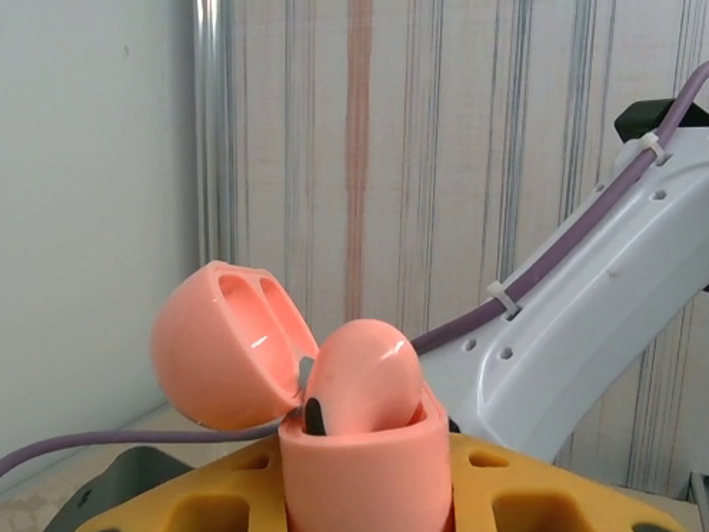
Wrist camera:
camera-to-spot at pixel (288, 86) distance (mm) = 843
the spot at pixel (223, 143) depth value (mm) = 908
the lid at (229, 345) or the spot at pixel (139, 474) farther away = spot at pixel (139, 474)
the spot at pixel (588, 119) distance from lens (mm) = 678
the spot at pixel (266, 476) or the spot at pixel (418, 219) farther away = spot at pixel (418, 219)
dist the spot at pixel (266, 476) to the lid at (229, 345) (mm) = 20
